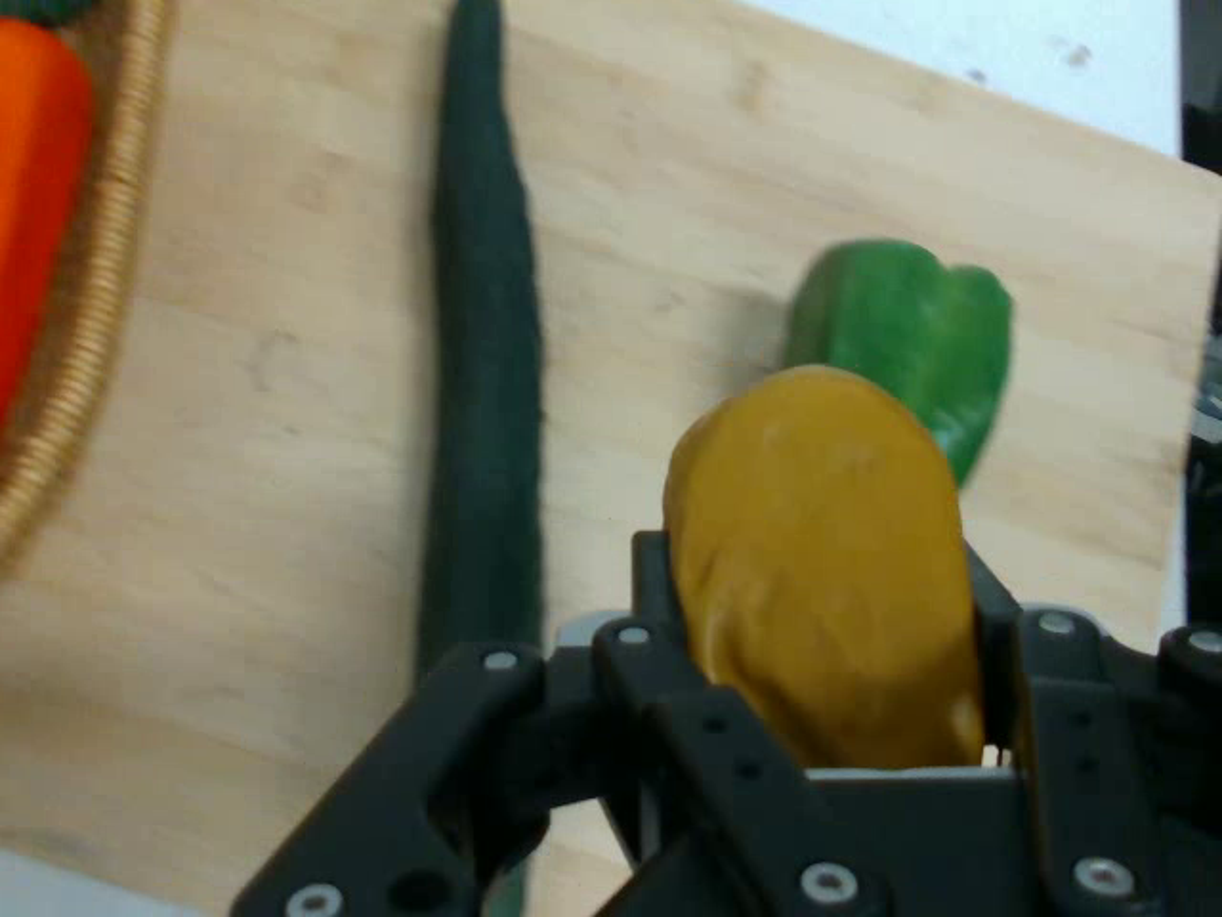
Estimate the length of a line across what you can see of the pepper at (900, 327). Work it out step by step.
Real size: about 7.0 cm
Edge pixels: (811, 267), (1001, 395)
Size in the image = sqrt((1001 - 811)^2 + (395 - 267)^2) = 229 px
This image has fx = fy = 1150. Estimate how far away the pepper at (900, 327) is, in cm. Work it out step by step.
Distance = focal length * real size / size in the image = 1150 * 7.0 / 229 = 35.2 cm
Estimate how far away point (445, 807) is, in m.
0.117
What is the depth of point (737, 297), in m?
0.404
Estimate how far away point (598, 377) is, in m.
0.388
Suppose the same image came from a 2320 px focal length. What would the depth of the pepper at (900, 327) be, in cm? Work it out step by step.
Distance = focal length * real size / size in the image = 2320 * 7.0 / 229 = 70.9 cm
